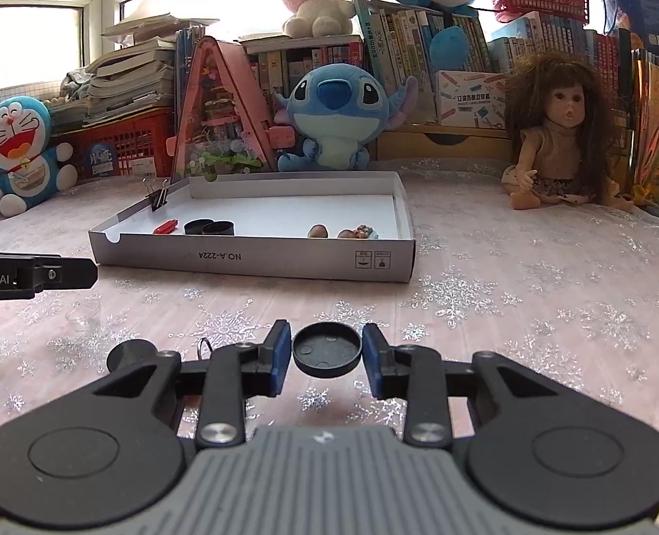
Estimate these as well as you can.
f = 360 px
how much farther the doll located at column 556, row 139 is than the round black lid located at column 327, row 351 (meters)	0.276
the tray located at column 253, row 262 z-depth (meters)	0.277
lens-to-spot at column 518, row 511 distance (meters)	0.037
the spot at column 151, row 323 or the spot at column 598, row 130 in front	spot at column 151, row 323
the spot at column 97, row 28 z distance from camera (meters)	0.687
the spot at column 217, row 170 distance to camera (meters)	0.522
